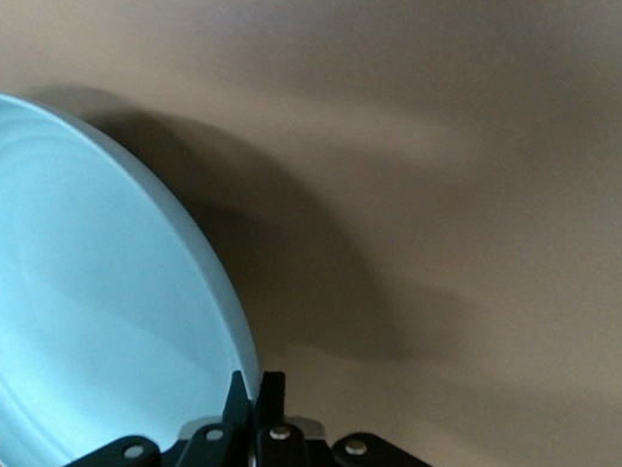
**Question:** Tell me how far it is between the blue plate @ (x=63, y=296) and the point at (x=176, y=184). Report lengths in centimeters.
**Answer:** approximately 8.0 centimetres

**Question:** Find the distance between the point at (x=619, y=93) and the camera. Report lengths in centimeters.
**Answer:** approximately 11.3 centimetres

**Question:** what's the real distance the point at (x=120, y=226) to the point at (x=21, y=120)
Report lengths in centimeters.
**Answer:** approximately 5.2 centimetres

